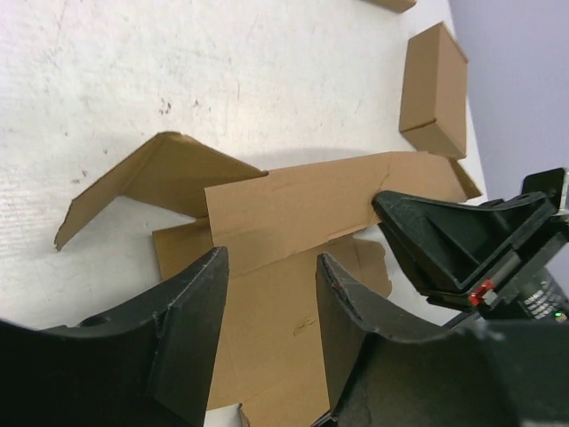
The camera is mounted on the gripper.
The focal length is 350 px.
How far off is the box at [433, 98] from the hand's fingertips? Tell me briefly.
Answer:
The distance from the fingertips to the box at [433, 98] is 40 cm.
